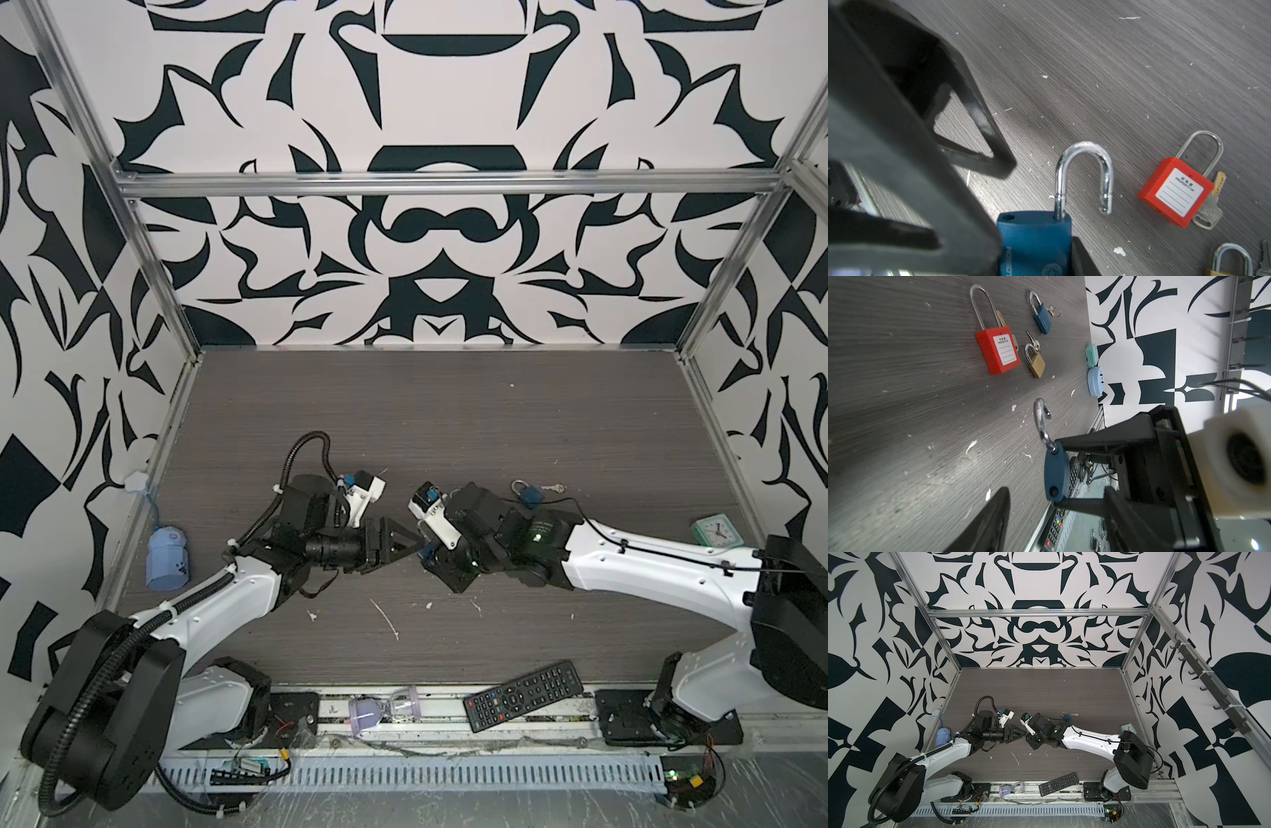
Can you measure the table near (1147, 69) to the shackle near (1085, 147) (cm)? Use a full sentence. As the crow flies, the table near (1147, 69) to the shackle near (1085, 147) is 16.6 centimetres.
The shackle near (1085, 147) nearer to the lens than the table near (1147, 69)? yep
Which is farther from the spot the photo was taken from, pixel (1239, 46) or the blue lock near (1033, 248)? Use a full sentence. Given pixel (1239, 46) and the blue lock near (1033, 248), the farther one from the lens is pixel (1239, 46).
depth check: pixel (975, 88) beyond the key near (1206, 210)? nope
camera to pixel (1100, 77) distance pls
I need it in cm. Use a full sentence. The depth of pixel (1100, 77) is 21.0 centimetres.
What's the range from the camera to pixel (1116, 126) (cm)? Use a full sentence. Looking through the camera, pixel (1116, 126) is about 19.8 centimetres away.
